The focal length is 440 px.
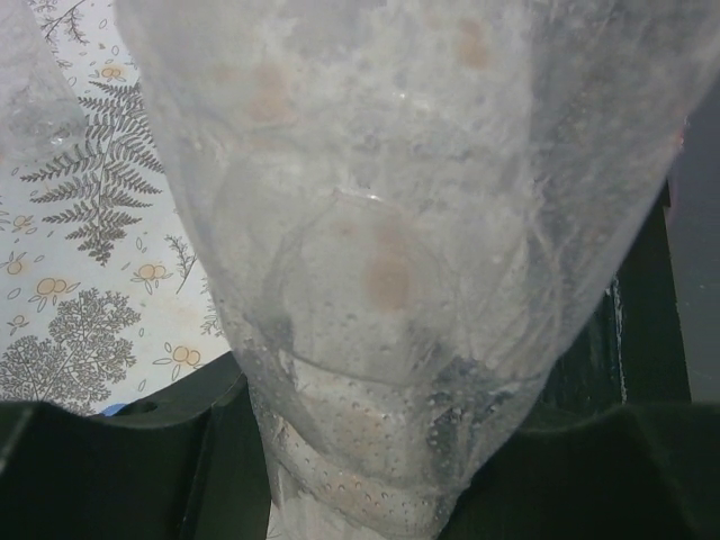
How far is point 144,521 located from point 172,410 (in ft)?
0.06

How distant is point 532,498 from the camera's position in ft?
0.18

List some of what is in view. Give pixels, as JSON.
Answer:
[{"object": "bottle", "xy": [383, 225]}]

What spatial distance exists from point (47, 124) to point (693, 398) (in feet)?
1.69

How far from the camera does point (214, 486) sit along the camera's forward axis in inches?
2.92

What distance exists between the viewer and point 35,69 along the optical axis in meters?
0.33

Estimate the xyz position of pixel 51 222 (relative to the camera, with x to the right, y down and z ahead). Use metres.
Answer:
(-0.200, -0.035, 0.291)

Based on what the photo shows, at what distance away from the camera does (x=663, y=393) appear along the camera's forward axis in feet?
1.04

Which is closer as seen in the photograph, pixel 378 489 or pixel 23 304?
pixel 378 489

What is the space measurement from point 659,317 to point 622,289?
3.5 centimetres

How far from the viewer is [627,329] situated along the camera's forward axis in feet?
1.09

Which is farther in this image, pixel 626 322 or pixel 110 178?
pixel 626 322

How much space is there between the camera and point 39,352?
0.26m

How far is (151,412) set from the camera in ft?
0.24

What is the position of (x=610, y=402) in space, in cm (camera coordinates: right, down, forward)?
(18.4, 9.1, 30.9)

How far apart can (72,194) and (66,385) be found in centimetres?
13.1

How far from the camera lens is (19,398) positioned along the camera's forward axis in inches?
9.77

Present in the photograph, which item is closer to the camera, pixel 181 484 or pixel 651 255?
pixel 181 484
